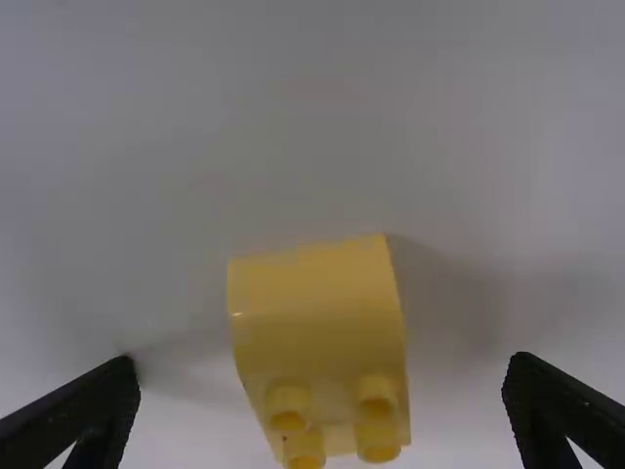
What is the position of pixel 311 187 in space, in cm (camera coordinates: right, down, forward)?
(-0.2, -1.0, 7.5)

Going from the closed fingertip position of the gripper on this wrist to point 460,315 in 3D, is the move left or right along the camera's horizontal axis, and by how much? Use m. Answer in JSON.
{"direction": "right", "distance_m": 0.035}

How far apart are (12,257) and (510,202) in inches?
4.16

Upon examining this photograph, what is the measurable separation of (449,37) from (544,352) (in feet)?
0.294

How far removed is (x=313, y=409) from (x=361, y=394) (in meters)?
0.012

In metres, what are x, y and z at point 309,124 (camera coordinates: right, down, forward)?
(-0.002, -0.020, 0.068)

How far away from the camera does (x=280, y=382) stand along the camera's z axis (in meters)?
0.079

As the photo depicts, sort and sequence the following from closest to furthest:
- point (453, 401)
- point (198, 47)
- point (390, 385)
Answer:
point (198, 47)
point (390, 385)
point (453, 401)

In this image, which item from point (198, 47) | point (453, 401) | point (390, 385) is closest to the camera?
point (198, 47)

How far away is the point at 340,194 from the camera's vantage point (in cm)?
7.6

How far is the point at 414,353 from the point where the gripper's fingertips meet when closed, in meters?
0.027

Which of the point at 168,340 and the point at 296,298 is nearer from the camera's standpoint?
the point at 296,298

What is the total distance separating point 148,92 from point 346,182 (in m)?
0.038

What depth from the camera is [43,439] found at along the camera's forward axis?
6.4 centimetres

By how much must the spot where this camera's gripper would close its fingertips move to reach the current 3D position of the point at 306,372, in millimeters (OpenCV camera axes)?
(-3, -7, -17)

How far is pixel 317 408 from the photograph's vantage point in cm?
8.3

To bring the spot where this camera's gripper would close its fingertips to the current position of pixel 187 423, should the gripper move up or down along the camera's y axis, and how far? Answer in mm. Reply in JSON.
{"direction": "down", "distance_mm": 23}

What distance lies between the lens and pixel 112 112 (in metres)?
0.065

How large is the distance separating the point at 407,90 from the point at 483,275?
48 mm

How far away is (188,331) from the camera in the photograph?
95 millimetres

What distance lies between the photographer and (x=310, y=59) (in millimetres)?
62

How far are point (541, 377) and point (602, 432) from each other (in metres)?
0.017

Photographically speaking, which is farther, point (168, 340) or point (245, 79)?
point (168, 340)

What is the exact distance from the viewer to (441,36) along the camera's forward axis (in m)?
0.061

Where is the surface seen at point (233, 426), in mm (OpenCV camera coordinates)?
(-27, 59, 120)

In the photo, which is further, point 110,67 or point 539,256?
point 539,256

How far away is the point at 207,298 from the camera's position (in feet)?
0.294
